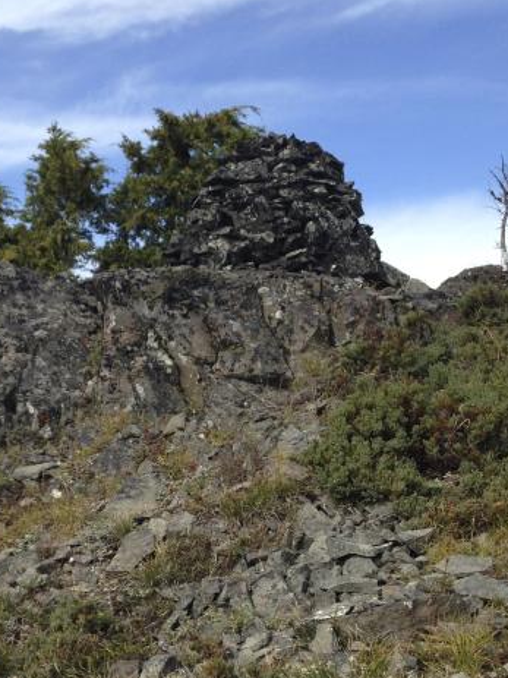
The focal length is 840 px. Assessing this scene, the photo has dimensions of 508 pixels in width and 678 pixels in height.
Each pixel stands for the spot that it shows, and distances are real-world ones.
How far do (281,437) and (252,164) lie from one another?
819 centimetres

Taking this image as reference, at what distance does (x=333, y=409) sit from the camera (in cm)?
1278

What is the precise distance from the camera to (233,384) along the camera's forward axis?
14.4m

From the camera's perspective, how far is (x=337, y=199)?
59.6 ft

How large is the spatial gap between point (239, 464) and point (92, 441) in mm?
3426

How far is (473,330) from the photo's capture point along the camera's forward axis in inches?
563

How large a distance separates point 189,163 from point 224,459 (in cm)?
1278

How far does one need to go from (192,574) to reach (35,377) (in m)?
7.03

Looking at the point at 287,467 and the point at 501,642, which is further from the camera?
the point at 287,467

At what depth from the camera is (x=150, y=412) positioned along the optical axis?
14282 millimetres

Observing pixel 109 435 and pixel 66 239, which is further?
pixel 66 239

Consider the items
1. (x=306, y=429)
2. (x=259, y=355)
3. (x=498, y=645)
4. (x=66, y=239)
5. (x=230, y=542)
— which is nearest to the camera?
(x=498, y=645)

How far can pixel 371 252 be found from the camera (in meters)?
17.7

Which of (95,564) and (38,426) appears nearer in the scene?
(95,564)

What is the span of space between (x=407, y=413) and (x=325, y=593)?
3.81 meters

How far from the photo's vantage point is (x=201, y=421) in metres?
13.8

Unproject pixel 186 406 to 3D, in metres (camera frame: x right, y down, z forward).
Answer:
(-1.16, 1.16, 14.29)

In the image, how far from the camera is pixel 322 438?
458 inches

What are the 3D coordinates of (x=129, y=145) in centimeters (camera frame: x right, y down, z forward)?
(-337, -515, 2300)

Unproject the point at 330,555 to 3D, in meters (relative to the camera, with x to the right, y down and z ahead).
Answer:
(0.86, 2.44, 9.29)

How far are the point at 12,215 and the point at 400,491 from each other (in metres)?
16.9

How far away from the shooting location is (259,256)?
678 inches

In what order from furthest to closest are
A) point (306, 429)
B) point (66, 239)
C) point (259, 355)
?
point (66, 239) > point (259, 355) > point (306, 429)
